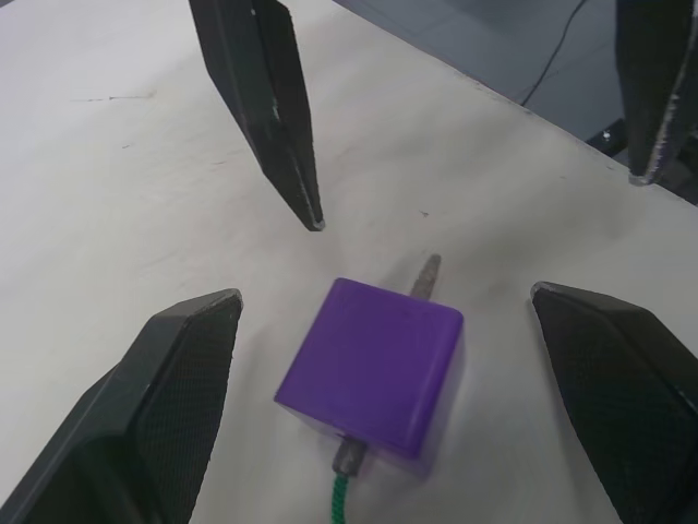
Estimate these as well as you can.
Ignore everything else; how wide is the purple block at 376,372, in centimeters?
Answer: 2.8 centimeters
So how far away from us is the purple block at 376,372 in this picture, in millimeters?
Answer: 81 millimeters
